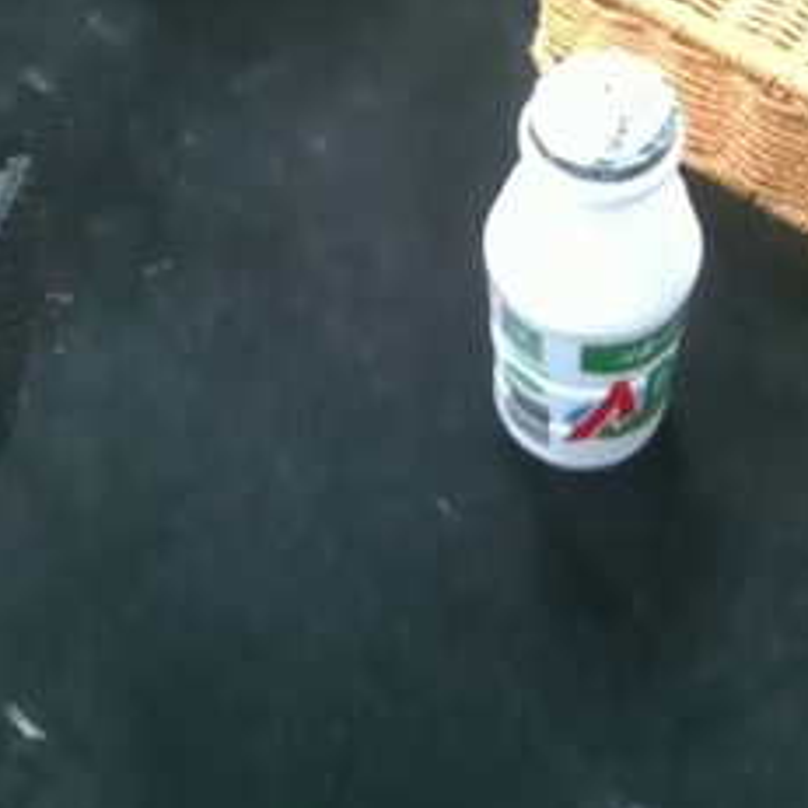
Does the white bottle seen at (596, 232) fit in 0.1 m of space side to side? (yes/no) Yes.
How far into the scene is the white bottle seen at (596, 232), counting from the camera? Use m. About 0.244 m.
